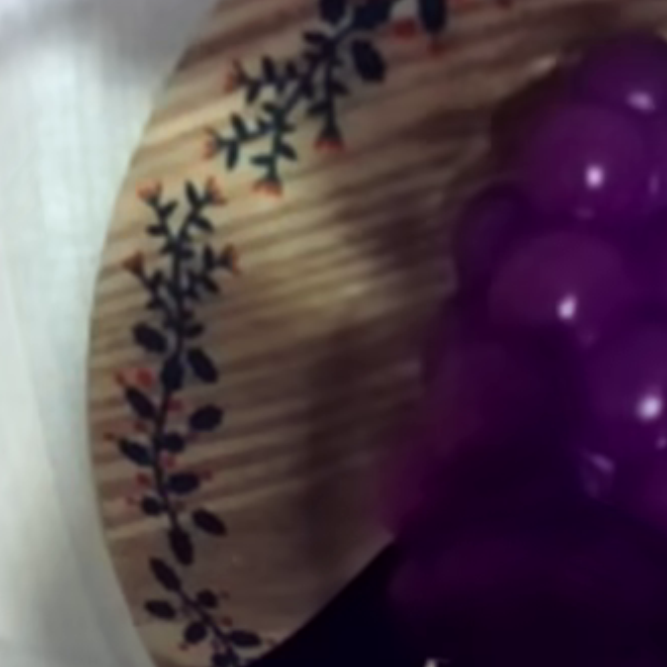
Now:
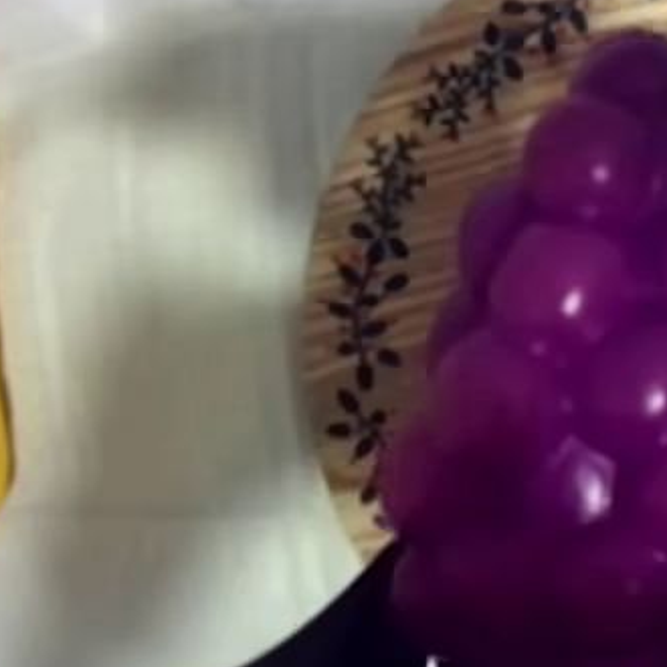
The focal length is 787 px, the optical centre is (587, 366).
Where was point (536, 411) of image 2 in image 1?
moved
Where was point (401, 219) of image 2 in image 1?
[202, 321]
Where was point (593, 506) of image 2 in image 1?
moved
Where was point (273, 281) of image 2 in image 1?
[66, 391]
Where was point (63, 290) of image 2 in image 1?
out of view
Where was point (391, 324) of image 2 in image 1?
[204, 478]
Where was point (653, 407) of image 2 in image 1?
moved
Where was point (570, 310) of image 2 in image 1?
moved
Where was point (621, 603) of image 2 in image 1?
moved
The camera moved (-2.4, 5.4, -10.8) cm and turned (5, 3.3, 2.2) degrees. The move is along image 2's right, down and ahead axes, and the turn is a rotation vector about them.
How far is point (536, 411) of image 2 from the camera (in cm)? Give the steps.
Same point in image 1: it moved, so can't triangulate
Depth by eye ≈ 9.4 cm
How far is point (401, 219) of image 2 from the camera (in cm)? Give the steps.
Same point in image 1: (202, 321)
Lens distortion: too large to triangulate
Depth by eye ≈ 24.5 cm
